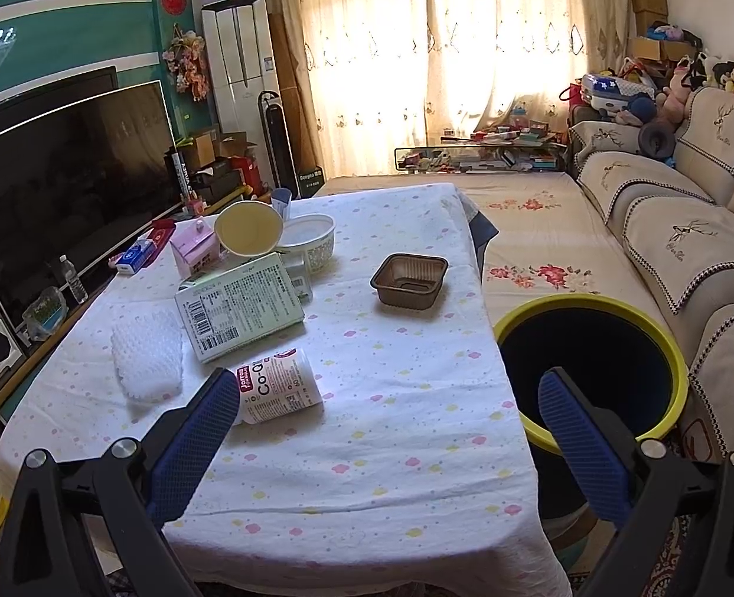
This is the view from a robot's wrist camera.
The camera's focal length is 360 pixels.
Query: Which of these two is further from the camera: the pill bottle at pixel (280, 387), the yellow-rimmed dark bin at pixel (593, 363)? Answer in a sentence.
Result: Between the pill bottle at pixel (280, 387) and the yellow-rimmed dark bin at pixel (593, 363), the greater distance from the camera belongs to the yellow-rimmed dark bin.
Query: The surface at (492, 213) — depth? Answer in a sentence.
Result: The camera sees the surface at (492, 213) at a depth of 1.8 m.
Query: The surface at (259, 282) or the surface at (447, 152): which one is farther away from the camera? Answer in a sentence.
Result: For the surface at (259, 282) versus the surface at (447, 152), the deeper object is the surface at (447, 152).
Query: Does the gap between the lens and the surface at (502, 191) exceed 0.9 m? Yes or no?
Result: yes
Query: Which has more distance from the camera: the surface at (450, 519) or the surface at (134, 234)? Answer in a sentence.
Result: Comparing how far the surface at (134, 234) and the surface at (450, 519) are from the camera, the farther is the surface at (134, 234).
Query: From the camera, how far is the surface at (564, 272)? Answer in a sentence.
Result: The distance from the camera to the surface at (564, 272) is 1.2 m.
Query: how far the yellow-rimmed dark bin at pixel (593, 363) from the pill bottle at pixel (280, 387)
Answer in a sentence.
Result: The distance of the yellow-rimmed dark bin at pixel (593, 363) from the pill bottle at pixel (280, 387) is about 0.4 m.
